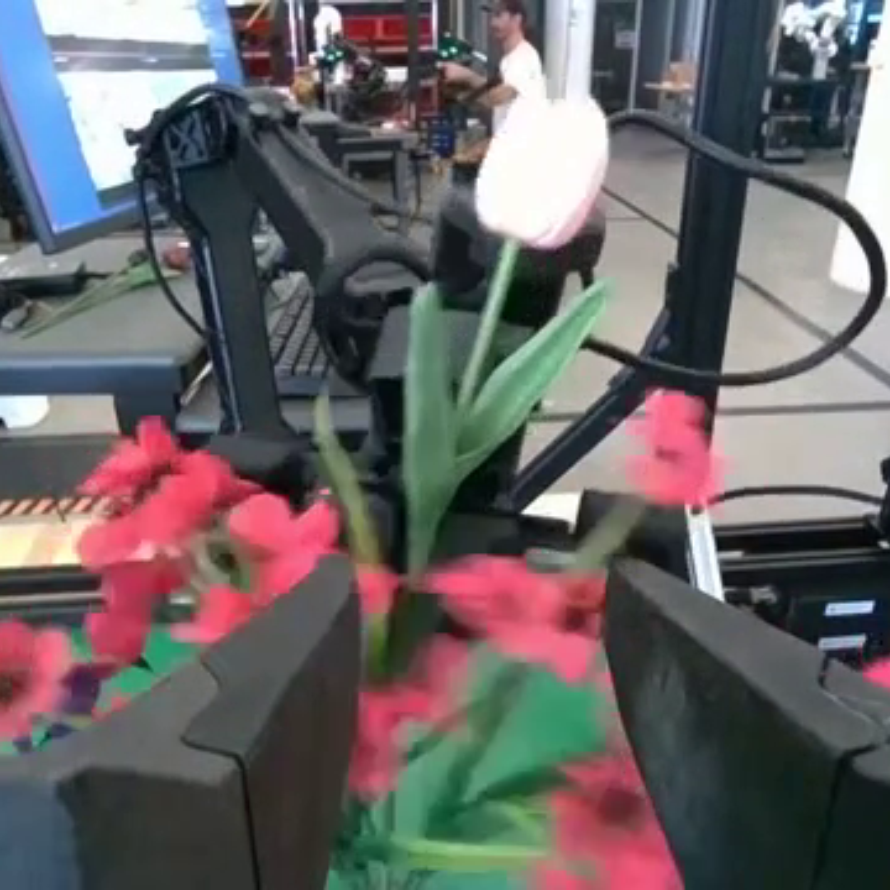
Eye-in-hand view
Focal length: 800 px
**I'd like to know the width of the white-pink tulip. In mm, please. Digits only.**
43

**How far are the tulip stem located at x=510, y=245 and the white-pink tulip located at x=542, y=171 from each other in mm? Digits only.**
28

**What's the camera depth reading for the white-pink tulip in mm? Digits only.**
289

